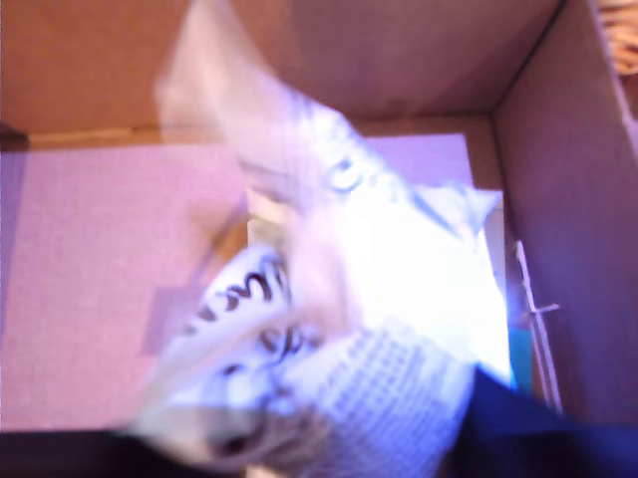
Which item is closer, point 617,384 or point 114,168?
point 617,384

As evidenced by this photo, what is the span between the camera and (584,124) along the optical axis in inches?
5.01

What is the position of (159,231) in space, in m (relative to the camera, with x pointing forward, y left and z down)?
(0.159, 0.059, -0.005)

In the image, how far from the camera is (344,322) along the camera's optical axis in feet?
0.270

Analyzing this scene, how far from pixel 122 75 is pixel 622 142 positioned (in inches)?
5.82

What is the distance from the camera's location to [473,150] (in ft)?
0.561

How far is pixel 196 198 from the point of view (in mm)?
162

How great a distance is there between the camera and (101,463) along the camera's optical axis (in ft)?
0.217

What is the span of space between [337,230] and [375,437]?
0.124 ft

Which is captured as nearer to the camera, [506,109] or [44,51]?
[44,51]

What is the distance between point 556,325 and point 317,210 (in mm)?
104

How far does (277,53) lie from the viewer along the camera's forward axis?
141 mm

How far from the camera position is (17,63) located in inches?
5.49

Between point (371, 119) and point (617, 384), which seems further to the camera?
point (371, 119)

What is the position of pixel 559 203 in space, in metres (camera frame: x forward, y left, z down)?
(0.143, -0.074, -0.013)

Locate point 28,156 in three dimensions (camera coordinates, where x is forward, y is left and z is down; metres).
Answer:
(0.169, 0.111, -0.033)

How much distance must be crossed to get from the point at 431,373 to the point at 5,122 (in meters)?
0.175

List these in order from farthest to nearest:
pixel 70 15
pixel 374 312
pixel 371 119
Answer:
pixel 371 119
pixel 70 15
pixel 374 312

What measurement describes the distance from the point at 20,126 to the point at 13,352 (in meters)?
0.082

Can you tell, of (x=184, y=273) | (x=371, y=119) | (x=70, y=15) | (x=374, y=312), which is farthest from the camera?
(x=371, y=119)

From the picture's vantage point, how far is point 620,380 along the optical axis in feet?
0.412

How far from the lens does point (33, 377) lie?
0.145 metres

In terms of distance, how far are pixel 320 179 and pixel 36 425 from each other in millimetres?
124
